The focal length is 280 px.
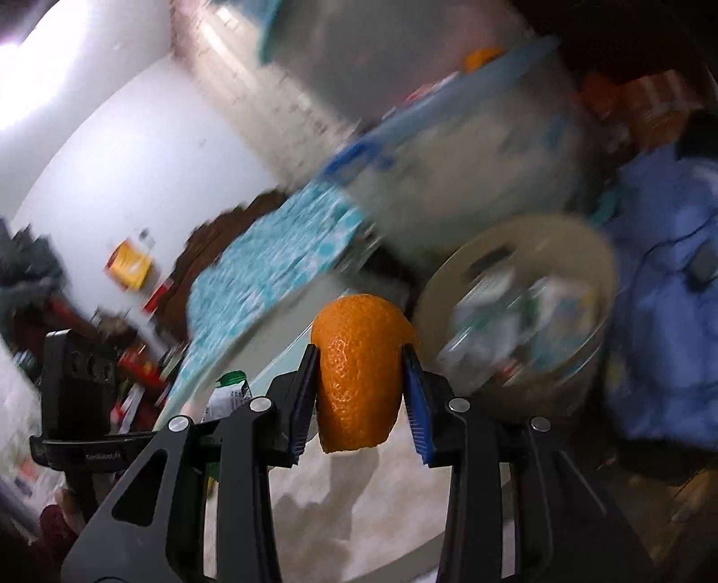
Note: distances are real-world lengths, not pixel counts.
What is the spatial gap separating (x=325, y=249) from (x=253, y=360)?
32.7cm

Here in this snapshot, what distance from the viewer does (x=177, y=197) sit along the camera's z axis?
2.01 meters

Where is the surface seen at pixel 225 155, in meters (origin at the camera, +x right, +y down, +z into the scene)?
(-1.252, -1.258, 2.159)

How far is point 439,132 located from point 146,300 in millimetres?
2630

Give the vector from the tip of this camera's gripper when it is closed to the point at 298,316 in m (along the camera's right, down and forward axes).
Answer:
(-0.110, 0.011, 0.357)

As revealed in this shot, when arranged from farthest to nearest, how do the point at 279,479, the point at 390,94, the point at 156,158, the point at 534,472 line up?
1. the point at 156,158
2. the point at 390,94
3. the point at 279,479
4. the point at 534,472

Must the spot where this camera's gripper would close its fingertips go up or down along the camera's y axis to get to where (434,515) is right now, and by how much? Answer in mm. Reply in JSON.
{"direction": "down", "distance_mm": 90}

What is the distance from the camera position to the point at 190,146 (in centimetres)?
198.5

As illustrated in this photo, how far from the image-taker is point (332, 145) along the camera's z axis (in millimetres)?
1483

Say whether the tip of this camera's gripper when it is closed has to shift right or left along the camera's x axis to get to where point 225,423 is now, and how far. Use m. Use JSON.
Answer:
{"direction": "left", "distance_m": 0.042}

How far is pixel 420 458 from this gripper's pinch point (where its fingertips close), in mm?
80

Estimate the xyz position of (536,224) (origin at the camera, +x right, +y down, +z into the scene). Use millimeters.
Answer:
(194, -72, 253)

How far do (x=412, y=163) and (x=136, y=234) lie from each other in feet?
8.51

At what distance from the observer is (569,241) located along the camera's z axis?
209 mm

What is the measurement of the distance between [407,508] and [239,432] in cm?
12.5

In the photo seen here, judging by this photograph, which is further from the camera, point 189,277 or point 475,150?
point 189,277

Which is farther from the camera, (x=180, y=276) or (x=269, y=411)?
(x=180, y=276)

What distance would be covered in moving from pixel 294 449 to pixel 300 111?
1.75 m

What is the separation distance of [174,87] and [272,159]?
4.881 feet

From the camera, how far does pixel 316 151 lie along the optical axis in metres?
1.63

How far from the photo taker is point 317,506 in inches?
6.30

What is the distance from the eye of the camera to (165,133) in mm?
1839

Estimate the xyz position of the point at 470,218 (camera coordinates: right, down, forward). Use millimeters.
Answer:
(155, -101, 360)

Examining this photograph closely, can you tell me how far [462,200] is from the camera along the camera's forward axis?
0.34 metres

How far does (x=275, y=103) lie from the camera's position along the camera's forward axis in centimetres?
144.3

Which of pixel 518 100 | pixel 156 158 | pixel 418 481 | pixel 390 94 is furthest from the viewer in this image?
pixel 156 158

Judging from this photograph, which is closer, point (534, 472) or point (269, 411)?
point (534, 472)
